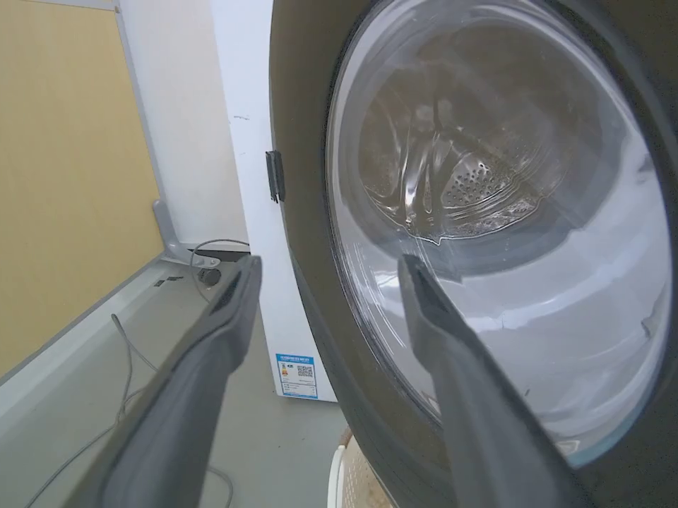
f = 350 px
Q: Under 300 mm from the camera, the surface at (13, 294)? Answer yes or no.
A: No
Q: How far would I have to move to get from the surface at (13, 294) to the surface at (52, 452) in a straight line, in millimetres? Reply in plain English.
A: roughly 329 mm
Q: From the camera's point of view, how much farther is the surface at (104, 183) than the surface at (296, 490), in millimetres? Reply in plain English.
A: The surface at (104, 183) is farther by 334 mm.
Q: Which is farther out, the surface at (61, 349) or the surface at (52, 452)? Reply in plain English.
A: The surface at (61, 349) is more distant.
Q: What depth does the camera see the surface at (10, 94) at, in millimetres? Reply in plain English.
A: Maybe 638 mm.
Q: Camera-to-surface at (17, 360) range, in millimetres? Reply in plain English.
A: Roughly 708 mm.
